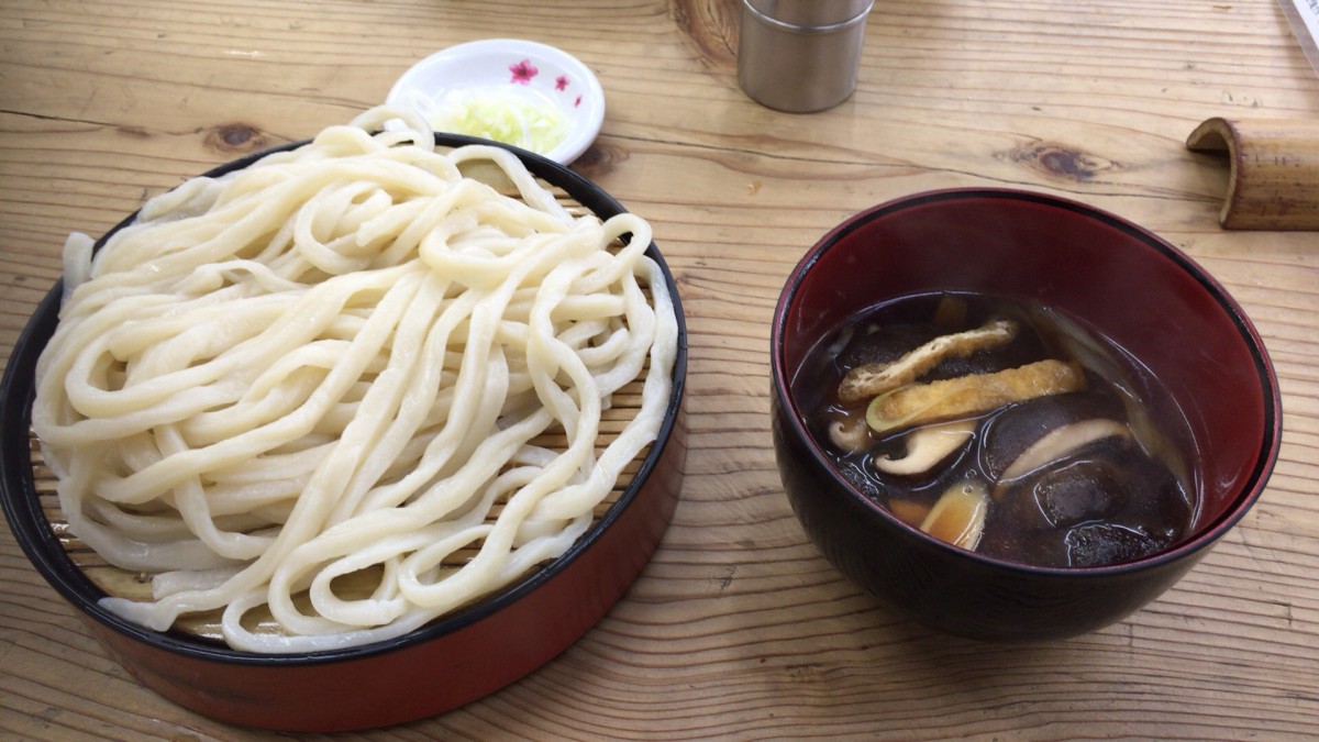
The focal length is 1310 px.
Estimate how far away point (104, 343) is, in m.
0.406
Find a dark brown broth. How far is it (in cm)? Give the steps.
Pixel: (1050, 497)
Edges: (809, 354), (1193, 509)
Span in the image = √((1193 - 809)² + (509 - 354)²) = 414 px
Physical span ≈ 12.1 cm
Depth = focal length · physical span / span in the image = 1310 · 12.1 / 414 = 38.3 cm
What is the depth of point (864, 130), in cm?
57.4
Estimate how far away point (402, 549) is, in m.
0.378
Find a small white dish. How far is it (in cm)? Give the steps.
Pixel: (509, 91)
Edges: (398, 78), (601, 110)
Span in the image = √((601 - 398)² + (110 - 78)²) = 206 px
Physical span ≈ 9.3 cm
Depth = focal length · physical span / span in the image = 1310 · 9.3 / 206 = 59.1 cm
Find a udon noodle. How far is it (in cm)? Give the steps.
Pixel: (350, 385)
Edges: (48, 464), (672, 306)
Span in the image = √((672 - 48)² + (464 - 306)²) = 644 px
Physical span ≈ 20.0 cm
Depth = focal length · physical span / span in the image = 1310 · 20.0 / 644 = 40.7 cm
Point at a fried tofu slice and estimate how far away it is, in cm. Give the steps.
Pixel: (971, 394)
Edges: (865, 414), (1082, 373)
Span in the image = √((1082 - 865)² + (414 - 373)²) = 221 px
Physical span ≈ 6.6 cm
Depth = focal length · physical span / span in the image = 1310 · 6.6 / 221 = 39.1 cm
